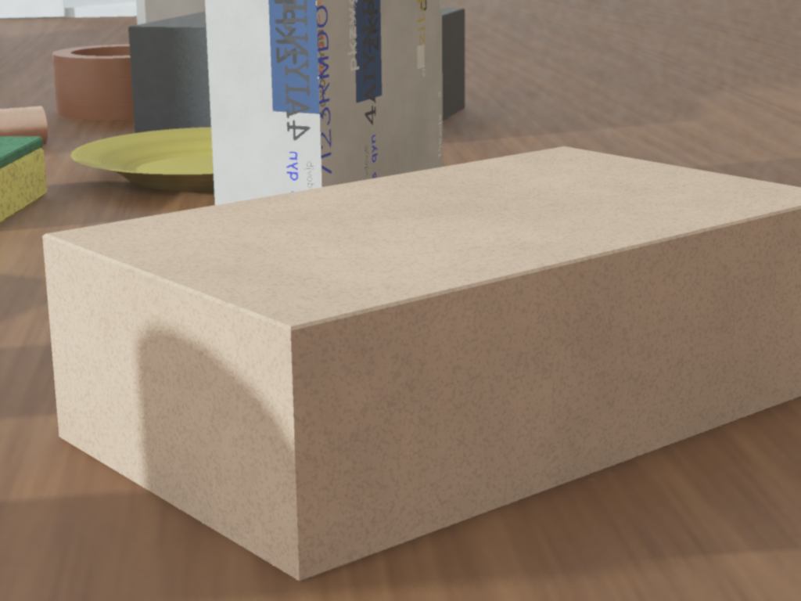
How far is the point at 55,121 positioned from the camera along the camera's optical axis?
1128 millimetres

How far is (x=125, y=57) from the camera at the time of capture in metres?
1.12

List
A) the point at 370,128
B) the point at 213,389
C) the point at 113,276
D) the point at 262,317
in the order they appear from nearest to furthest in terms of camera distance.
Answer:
the point at 262,317 < the point at 213,389 < the point at 113,276 < the point at 370,128

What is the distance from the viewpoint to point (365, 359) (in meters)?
0.37

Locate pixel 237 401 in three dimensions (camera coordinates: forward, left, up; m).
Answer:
(0.378, 0.043, -0.027)

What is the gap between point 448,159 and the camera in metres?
0.95

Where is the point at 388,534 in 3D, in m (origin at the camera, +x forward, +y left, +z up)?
(0.388, 0.003, -0.063)

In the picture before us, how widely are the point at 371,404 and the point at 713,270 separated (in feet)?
0.45

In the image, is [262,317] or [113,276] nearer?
[262,317]

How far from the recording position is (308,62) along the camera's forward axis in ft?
2.18

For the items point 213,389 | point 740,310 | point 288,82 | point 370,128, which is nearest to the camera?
point 213,389

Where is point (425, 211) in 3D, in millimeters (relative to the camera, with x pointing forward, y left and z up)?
(477, -8, 29)

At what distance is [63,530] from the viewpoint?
40.4 cm

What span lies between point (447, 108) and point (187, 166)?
0.27 metres

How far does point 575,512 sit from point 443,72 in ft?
2.37

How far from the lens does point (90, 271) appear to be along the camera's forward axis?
43.2 centimetres

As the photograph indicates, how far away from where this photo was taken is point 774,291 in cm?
47.7

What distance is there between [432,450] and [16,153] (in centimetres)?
48.1

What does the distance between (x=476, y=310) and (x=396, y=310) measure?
0.03 meters

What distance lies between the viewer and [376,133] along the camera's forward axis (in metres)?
0.72

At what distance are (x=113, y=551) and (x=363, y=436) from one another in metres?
0.08
